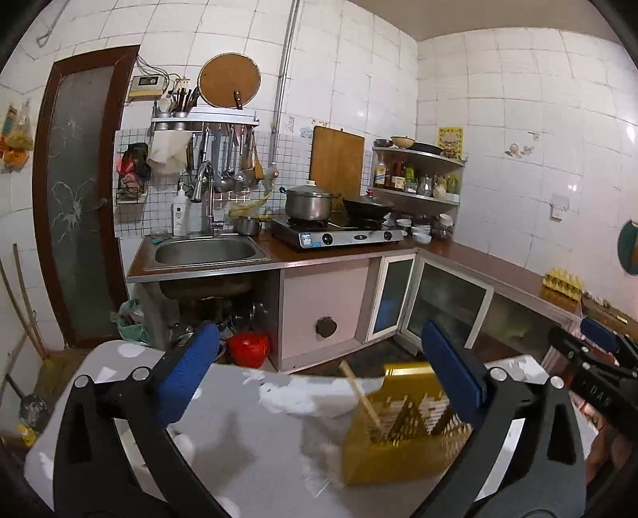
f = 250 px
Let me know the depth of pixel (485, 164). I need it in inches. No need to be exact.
Maybe 57 in.
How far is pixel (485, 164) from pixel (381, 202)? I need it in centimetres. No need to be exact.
I'd say 97 cm.
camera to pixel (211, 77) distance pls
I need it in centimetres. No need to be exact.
Roughly 101 cm.
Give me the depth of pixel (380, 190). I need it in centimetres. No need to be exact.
Around 180 cm.
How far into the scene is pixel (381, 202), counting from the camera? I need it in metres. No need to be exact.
Estimated at 1.38 m.
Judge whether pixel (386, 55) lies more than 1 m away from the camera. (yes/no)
Yes.
